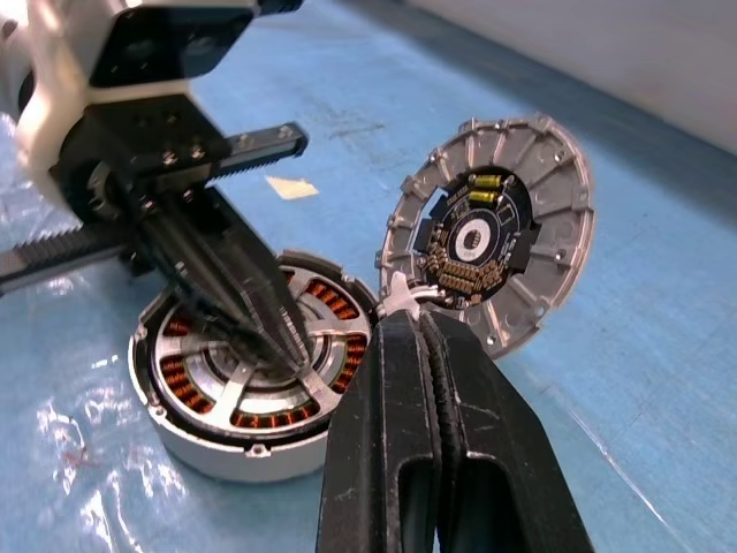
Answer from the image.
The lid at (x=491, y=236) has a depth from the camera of 151 mm.
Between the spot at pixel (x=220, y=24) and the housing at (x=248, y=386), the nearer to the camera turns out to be the spot at pixel (x=220, y=24).
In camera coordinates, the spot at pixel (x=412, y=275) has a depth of 177 mm.
